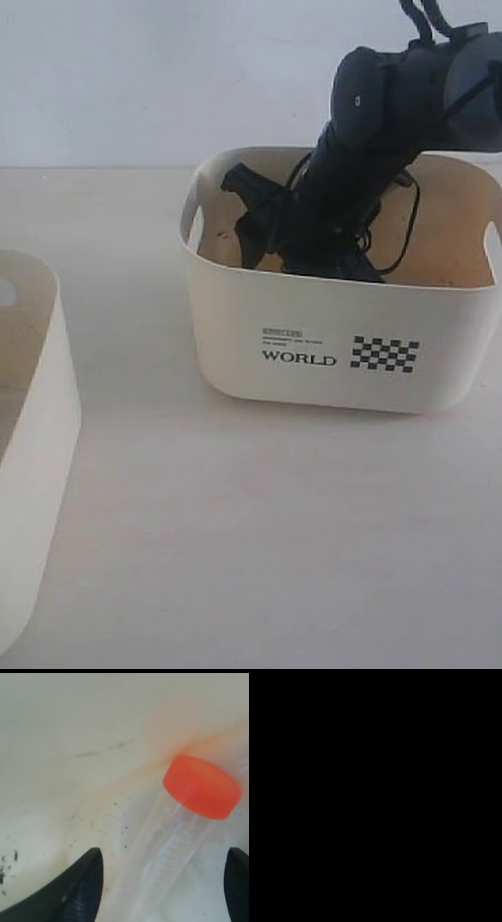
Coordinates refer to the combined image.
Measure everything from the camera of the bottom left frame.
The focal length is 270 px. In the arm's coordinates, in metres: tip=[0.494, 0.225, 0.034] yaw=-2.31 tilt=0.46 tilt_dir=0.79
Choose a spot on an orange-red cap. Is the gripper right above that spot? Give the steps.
Orange-red cap: pixel (203, 786)
Spot straight below the gripper: (187, 835)
Gap right in the picture ≈ 0.013 m
Gap up in the picture ≈ 0.036 m
Picture right, in the arm's axes = (cos(yaw), sin(yaw)) = (cos(-2.31), sin(-2.31)) = (-0.674, -0.739)
Picture up, in the arm's axes = (-sin(yaw), cos(yaw)) = (0.739, -0.674)
Move = gap right × picture right + gap up × picture up = 0.013 × (-0.674, -0.739) + 0.036 × (0.739, -0.674) = (0.018, -0.034) m
Goal = tip + move = (0.494, 0.225) + (0.018, -0.034) = (0.512, 0.191) m
Length of the move = √(0.018² + (-0.034)²) = 0.038 m
Lined up (within 0.02 m)? 0.038 ≥ 0.02, so no
